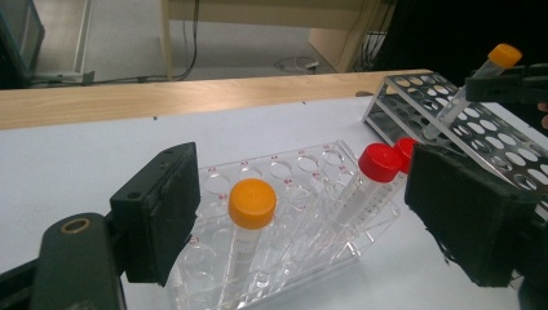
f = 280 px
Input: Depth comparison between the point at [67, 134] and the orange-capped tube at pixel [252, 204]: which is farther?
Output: The point at [67, 134]
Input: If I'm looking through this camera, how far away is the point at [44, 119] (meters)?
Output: ~0.31 m
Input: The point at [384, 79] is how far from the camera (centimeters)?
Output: ~35 cm
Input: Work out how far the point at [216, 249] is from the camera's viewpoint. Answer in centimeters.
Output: ~16 cm
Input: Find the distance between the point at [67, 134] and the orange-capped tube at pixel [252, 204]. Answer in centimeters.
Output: ~26 cm
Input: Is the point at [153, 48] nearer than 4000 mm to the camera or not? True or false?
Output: True
